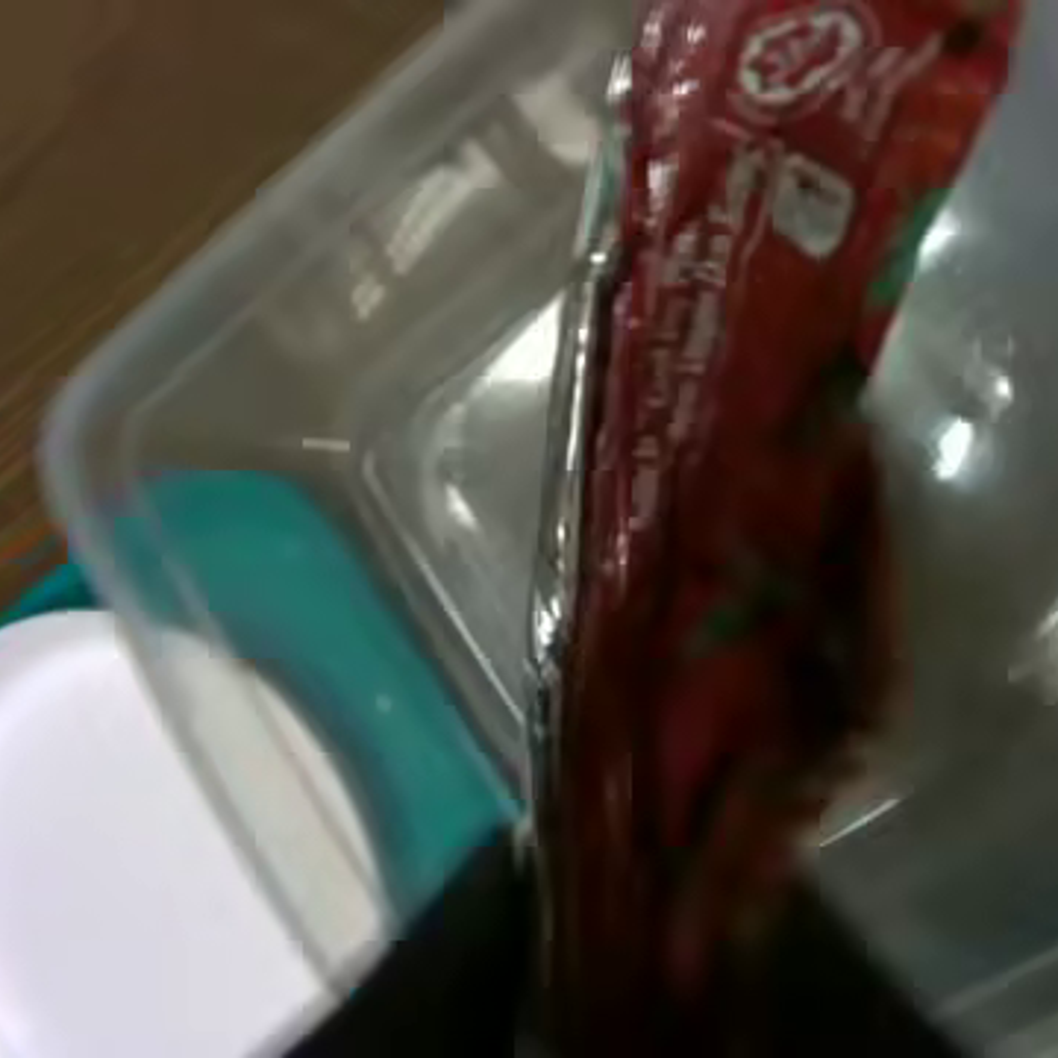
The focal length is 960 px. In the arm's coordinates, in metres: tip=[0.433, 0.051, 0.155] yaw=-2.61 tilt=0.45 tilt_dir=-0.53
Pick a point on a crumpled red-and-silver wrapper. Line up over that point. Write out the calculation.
Crumpled red-and-silver wrapper: pixel (750, 442)
Where the gripper would land: (621, 875)
Offset right in the image ≈ 0.012 m
Offset up in the image ≈ 0.043 m
Image right, in the arm's axes = (cos(yaw), sin(yaw)) = (cos(-2.61), sin(-2.61)) = (-0.862, -0.507)
Image up, in the arm's axes = (-sin(yaw), cos(yaw)) = (0.507, -0.862)
Move = offset right * image right + offset up * image up = 0.012 * (-0.862, -0.507) + 0.043 * (0.507, -0.862) = (0.011, -0.043) m
New position = tip + move = (0.433, 0.051) + (0.011, -0.043) = (0.444, 0.008) m
Distance to move = sqrt(0.011^2 + (-0.043)^2) = 0.044 m
Lined up already (within 0.02 m)? 0.044 >= 0.02, so no
